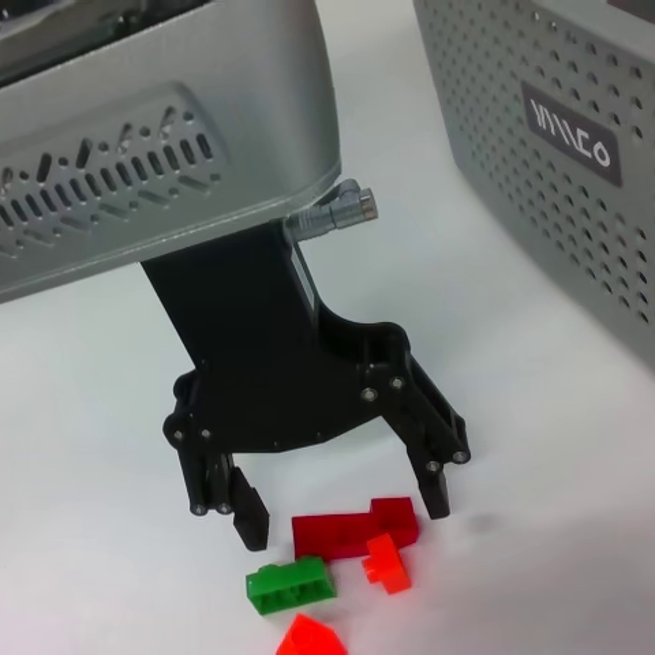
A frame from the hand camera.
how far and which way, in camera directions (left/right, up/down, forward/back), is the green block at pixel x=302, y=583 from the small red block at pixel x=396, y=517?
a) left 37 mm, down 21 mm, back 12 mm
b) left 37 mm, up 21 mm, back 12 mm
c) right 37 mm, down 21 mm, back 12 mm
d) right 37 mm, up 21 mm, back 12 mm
a) left 37 mm, down 21 mm, back 12 mm
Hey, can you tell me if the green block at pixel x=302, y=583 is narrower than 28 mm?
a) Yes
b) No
a) Yes
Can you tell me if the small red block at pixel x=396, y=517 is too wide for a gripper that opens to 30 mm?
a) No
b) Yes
a) No
